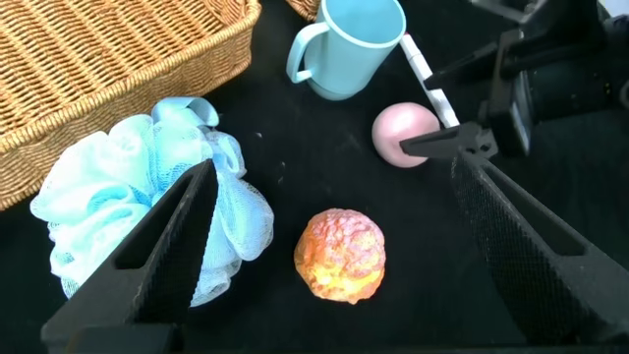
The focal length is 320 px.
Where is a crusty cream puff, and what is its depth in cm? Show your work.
Position in the image: (340, 253)
Edges: (333, 299), (348, 209)
Size in the image = √((348 - 333)² + (299 - 209)²) = 91 px
True size ≈ 7.3 cm
Distance = focal length · true size / size in the image = 320 · 7.3 / 91 = 25.7 cm
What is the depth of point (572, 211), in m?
0.38
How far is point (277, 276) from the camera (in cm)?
27.0
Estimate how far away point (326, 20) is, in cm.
25.7
